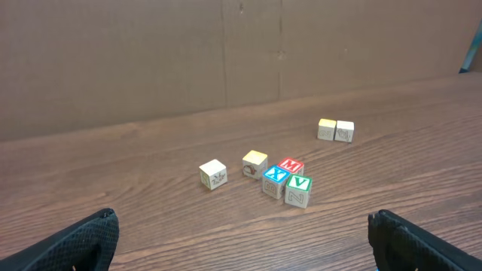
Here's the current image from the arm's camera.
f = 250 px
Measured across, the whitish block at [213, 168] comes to 0.04 m.
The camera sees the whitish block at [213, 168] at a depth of 0.36 m.
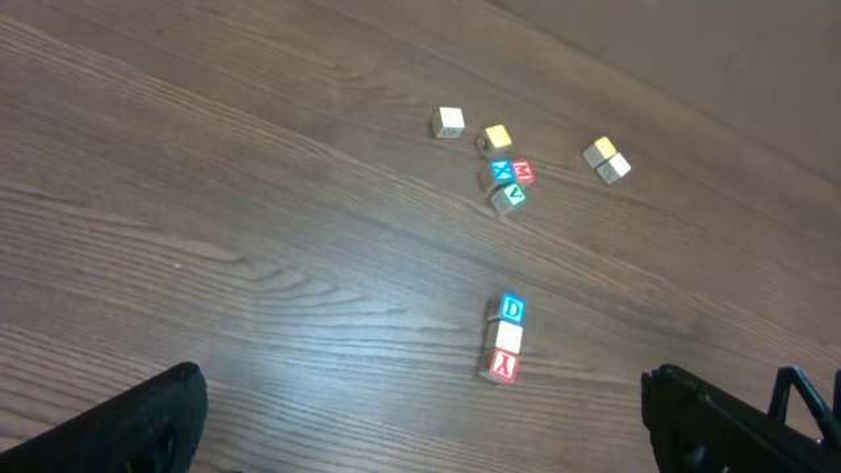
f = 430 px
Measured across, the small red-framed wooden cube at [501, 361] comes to 0.04 m.
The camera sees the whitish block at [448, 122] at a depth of 0.55 m.
